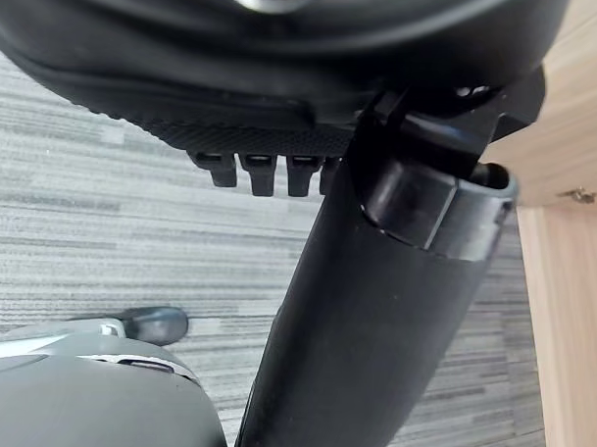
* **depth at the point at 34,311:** 19 inches
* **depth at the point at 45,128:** 22 inches
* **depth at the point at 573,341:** 31 inches
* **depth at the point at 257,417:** 3 inches
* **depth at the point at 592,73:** 18 inches
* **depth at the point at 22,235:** 20 inches
